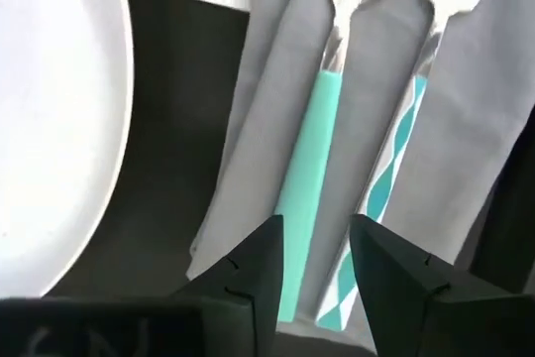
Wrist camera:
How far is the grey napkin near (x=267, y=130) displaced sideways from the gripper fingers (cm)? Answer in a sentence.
It's 2.2 centimetres to the left.
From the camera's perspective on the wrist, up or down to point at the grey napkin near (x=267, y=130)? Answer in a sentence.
It's up.
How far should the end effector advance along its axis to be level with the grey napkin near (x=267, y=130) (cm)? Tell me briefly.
4.0 centimetres ahead.
